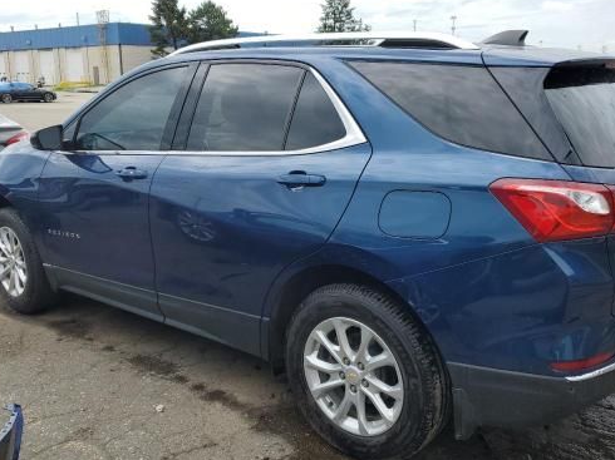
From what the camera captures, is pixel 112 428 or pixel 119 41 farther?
pixel 119 41

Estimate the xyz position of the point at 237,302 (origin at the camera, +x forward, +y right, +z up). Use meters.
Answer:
(3.32, -0.34, -0.36)

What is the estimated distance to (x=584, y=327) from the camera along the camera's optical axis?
235 centimetres

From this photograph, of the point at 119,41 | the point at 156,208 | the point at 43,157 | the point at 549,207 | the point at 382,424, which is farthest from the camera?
the point at 119,41

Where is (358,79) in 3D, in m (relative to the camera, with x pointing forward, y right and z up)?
(3.02, 0.23, 0.67)

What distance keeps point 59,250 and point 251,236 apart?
1829 millimetres

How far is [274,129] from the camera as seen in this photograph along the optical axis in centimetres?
324

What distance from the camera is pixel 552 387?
7.85ft

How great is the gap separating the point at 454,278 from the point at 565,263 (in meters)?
0.39

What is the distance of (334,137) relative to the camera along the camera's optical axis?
2.99 metres

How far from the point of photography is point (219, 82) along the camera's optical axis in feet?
11.8

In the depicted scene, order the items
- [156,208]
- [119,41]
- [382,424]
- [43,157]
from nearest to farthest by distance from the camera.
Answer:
[382,424]
[156,208]
[43,157]
[119,41]

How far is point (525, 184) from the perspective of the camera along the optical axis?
2.41 meters

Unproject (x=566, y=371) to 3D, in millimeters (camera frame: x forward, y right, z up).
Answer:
(2369, 915, -501)

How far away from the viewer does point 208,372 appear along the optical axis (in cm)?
389

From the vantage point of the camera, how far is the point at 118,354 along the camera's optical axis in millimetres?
4163

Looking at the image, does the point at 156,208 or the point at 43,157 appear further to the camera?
the point at 43,157

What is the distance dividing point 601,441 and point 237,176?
2.09m

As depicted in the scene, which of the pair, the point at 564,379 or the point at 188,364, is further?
the point at 188,364

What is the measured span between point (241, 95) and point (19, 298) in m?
2.45

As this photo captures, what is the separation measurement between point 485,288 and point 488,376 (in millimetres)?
338

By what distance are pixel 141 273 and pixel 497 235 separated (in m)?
2.15

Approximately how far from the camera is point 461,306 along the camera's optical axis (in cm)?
250
